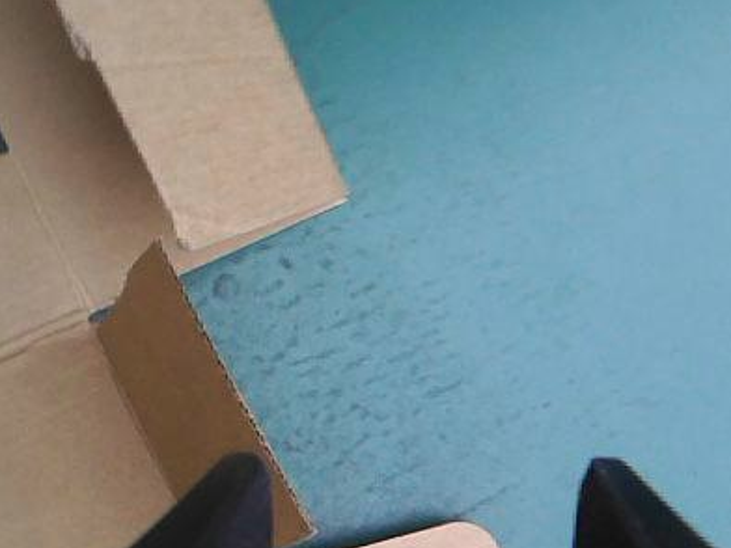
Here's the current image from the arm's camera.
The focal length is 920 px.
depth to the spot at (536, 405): 37.2 cm
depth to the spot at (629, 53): 39.7 cm
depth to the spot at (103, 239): 32.4 cm
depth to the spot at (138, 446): 32.2 cm
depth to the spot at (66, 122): 32.4 cm
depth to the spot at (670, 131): 40.1 cm
